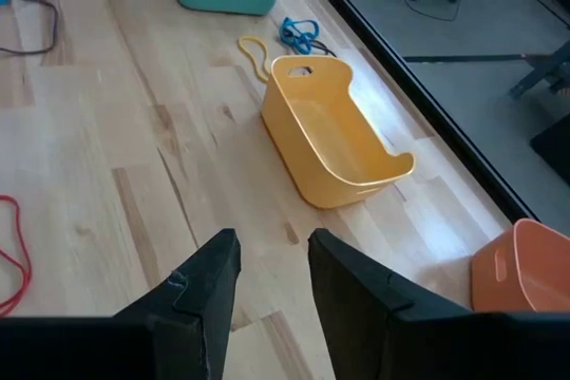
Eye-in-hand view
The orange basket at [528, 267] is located 14.4 inches from the end effector's fingertips.
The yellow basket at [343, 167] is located 10.6 inches from the end effector's fingertips.
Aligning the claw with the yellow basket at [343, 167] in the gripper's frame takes 3.6 inches to the right and 2.0 inches down.
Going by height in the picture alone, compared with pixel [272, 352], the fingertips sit higher.
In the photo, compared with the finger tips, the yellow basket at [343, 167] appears higher.
